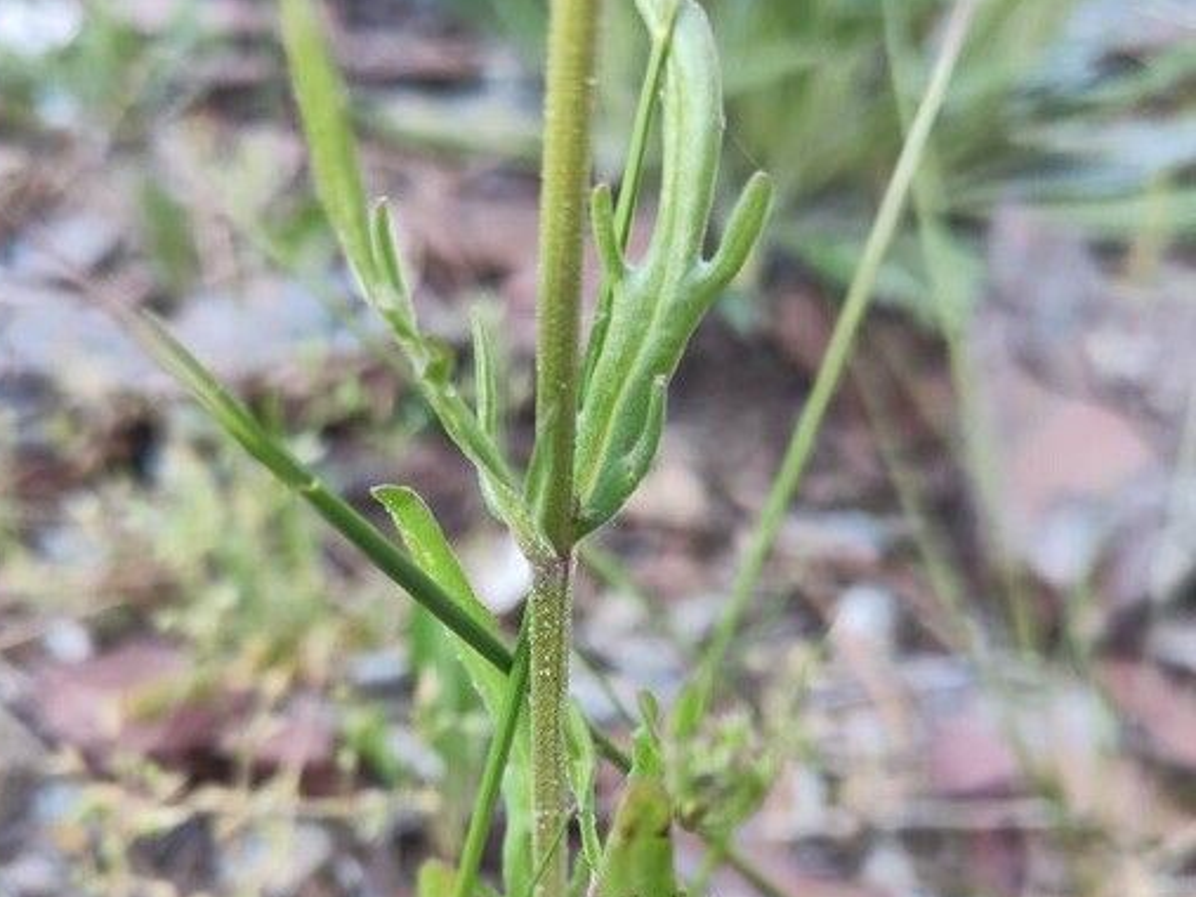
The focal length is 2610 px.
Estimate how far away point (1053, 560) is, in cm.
43.7
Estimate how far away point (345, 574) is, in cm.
43.3
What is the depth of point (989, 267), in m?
0.49
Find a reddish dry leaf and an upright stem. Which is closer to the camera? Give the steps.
Reddish dry leaf: at (130, 704), depth ≈ 39.6 cm
Upright stem: at (548, 763), depth ≈ 26.4 cm
Comparison: 26.4 < 39.6
Answer: upright stem
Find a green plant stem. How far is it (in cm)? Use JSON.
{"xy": [329, 503], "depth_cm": 23.5}
